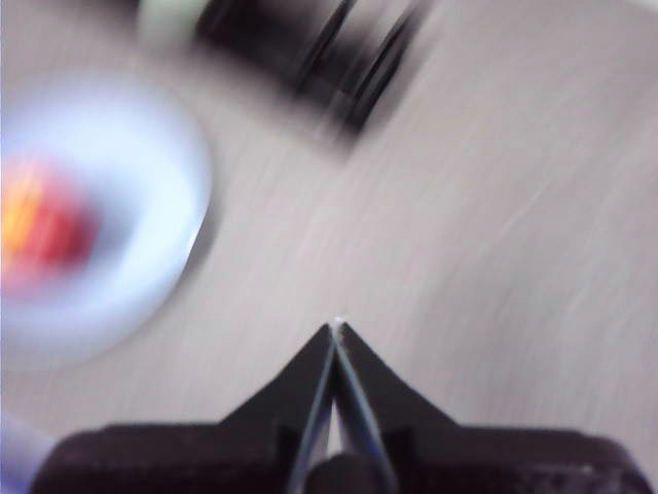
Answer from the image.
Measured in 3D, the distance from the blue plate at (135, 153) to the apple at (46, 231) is 0.130 meters.
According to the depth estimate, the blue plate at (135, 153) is 0.415 meters from the camera.
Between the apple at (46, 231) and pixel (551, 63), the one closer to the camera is the apple at (46, 231).
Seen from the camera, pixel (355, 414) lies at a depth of 0.095 meters.
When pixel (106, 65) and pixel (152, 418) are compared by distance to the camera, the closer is pixel (152, 418).
